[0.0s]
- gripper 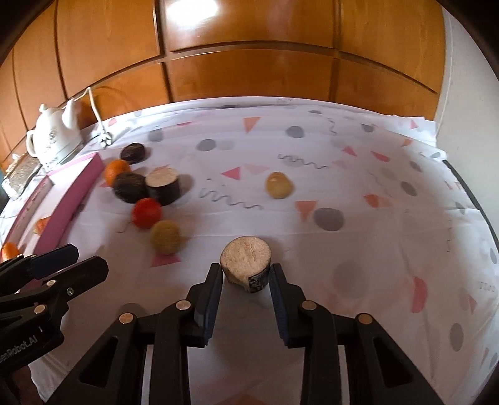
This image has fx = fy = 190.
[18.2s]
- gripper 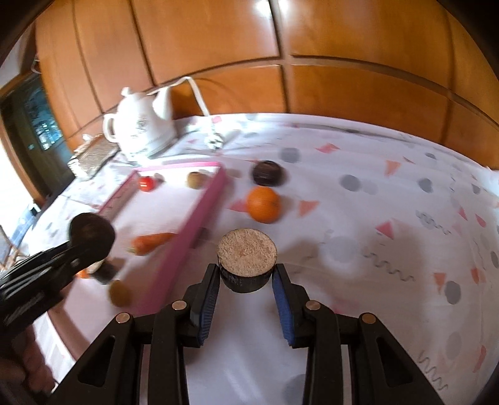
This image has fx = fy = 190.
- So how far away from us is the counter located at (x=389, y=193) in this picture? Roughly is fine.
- 21 centimetres
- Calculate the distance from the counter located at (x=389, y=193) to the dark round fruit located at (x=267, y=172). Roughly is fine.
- 18 centimetres
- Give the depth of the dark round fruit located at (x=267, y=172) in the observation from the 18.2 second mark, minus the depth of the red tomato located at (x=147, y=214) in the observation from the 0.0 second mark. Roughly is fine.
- 9 centimetres
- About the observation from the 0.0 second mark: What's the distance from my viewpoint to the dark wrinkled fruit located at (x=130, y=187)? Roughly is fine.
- 18 centimetres
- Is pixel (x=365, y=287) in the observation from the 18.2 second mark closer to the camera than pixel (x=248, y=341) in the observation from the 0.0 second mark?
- Nope
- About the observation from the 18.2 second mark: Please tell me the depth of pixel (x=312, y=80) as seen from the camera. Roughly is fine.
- 30 centimetres
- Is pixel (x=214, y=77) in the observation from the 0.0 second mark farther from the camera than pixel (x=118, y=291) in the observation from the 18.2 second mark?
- Yep
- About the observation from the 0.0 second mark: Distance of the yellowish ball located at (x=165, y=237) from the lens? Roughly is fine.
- 14 centimetres
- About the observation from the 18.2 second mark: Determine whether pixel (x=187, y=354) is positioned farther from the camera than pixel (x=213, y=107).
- Nope
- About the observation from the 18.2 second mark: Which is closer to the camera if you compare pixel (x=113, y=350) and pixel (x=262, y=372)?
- Pixel (x=113, y=350)
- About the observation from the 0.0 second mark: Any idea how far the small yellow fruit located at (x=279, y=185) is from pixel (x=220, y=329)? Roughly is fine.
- 13 centimetres
